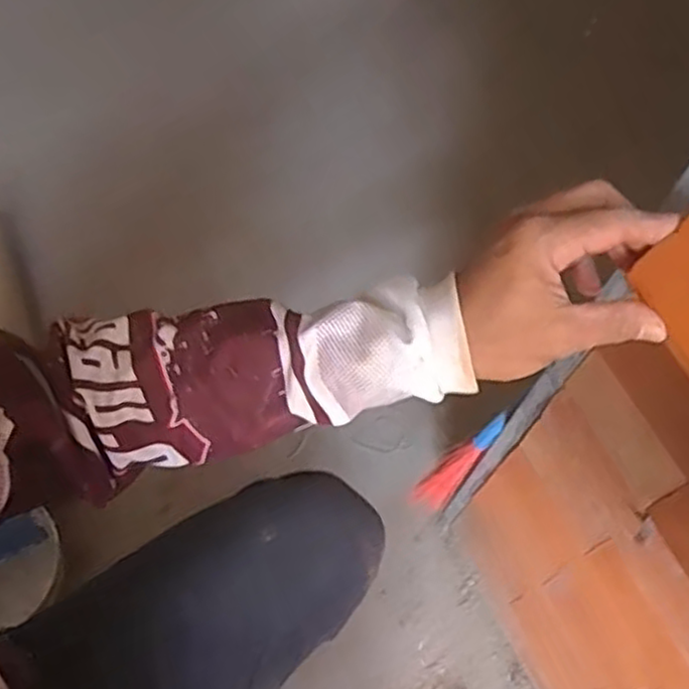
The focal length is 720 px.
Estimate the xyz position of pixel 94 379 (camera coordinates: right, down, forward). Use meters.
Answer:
(-0.136, 0.019, 0.393)

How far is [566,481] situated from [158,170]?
1.19 m

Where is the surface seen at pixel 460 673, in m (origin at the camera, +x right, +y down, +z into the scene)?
(0.140, 0.396, 0.872)

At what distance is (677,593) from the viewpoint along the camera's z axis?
20.75 inches

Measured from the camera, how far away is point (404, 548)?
94.0cm

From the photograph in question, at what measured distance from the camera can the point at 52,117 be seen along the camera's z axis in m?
1.91

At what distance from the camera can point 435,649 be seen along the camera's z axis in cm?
88.3

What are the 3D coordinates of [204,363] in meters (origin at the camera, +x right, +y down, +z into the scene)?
(-0.077, 0.010, 0.401)

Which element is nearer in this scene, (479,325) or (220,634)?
(479,325)

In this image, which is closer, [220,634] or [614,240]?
[614,240]

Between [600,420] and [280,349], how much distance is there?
0.28 meters

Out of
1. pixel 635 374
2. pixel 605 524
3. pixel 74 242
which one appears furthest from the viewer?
pixel 74 242

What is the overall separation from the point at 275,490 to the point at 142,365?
31.7cm

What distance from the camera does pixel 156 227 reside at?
160.2 centimetres

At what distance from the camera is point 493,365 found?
0.38 meters

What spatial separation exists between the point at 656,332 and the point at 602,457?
8.41 inches

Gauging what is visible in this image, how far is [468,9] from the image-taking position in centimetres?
127.9

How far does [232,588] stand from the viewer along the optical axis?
1.977 ft

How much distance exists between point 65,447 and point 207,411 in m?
0.07

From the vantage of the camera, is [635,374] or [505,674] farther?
[505,674]

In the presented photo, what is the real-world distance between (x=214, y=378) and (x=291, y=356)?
4.4 centimetres

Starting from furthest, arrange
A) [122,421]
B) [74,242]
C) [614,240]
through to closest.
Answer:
1. [74,242]
2. [122,421]
3. [614,240]

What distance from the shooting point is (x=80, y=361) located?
1.281ft
